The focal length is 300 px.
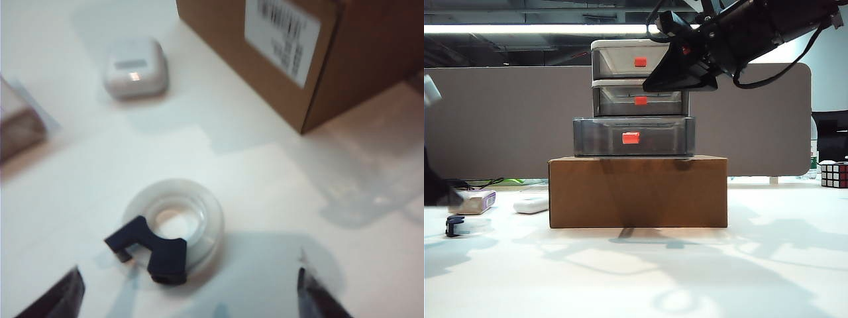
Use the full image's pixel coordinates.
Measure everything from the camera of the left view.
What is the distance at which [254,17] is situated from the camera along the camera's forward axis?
0.180 metres

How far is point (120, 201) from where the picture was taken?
0.172m

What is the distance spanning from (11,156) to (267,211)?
0.535ft

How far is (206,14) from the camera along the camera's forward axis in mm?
231

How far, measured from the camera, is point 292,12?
0.151 meters

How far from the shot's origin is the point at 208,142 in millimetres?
195

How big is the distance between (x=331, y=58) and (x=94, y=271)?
0.155m

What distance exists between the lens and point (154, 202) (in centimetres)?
16.3

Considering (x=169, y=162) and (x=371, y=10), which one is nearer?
(x=371, y=10)

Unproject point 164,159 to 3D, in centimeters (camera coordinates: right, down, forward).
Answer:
(-3.3, 0.0, 18.8)

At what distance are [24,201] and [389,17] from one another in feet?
0.717

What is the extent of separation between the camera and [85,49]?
256 millimetres

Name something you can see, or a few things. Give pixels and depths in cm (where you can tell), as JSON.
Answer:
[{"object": "white table", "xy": [265, 179], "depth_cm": 17.8}, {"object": "transparent tape", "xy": [174, 228]}]

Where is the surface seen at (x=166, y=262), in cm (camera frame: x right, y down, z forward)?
(-2.3, 4.6, 13.6)

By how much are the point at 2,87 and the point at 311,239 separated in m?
0.205

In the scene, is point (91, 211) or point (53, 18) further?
point (53, 18)

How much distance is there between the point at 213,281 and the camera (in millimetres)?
146

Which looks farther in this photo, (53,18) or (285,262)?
(53,18)
